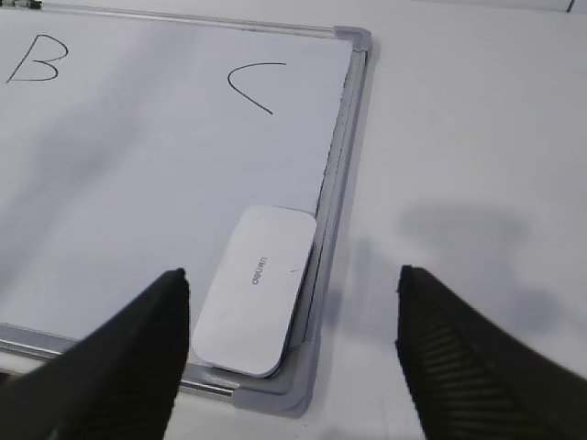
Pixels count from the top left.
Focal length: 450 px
Pixel (315, 199) and the eraser seen at (258, 289) are 115 mm apart.
The camera's distance to the eraser seen at (258, 289) comes out to 327 mm.
The distance from pixel (409, 402) to pixel (387, 71) is 352 mm.
Seen from the camera, of pixel (492, 143) and pixel (430, 311) the further one is pixel (492, 143).
The camera is separated from pixel (387, 71) by 512 mm.
Pixel (315, 199) sits 408 mm from the camera.
